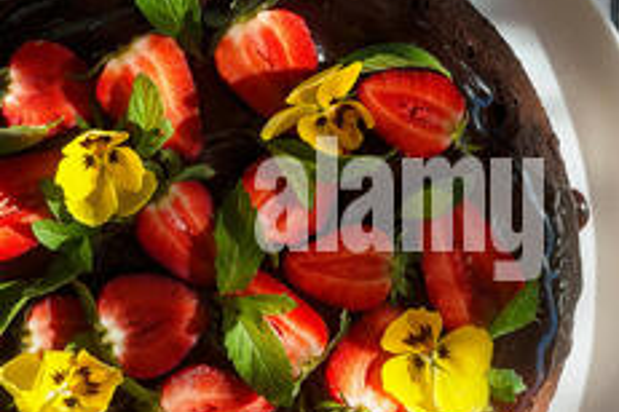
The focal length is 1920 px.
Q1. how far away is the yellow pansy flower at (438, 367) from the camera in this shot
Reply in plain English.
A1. About 57.5 cm.

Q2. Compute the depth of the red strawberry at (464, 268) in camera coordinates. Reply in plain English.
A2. That's 59.2 cm.

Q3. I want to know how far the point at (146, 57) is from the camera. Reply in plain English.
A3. Maybe 58.5 cm.

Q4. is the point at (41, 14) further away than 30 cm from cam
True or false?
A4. true

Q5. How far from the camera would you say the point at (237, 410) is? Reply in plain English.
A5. About 58.8 cm.

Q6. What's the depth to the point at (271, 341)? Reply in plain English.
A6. Depth: 57.5 cm.

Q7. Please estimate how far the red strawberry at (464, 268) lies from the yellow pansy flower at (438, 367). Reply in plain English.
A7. Straight line: 3.5 cm.

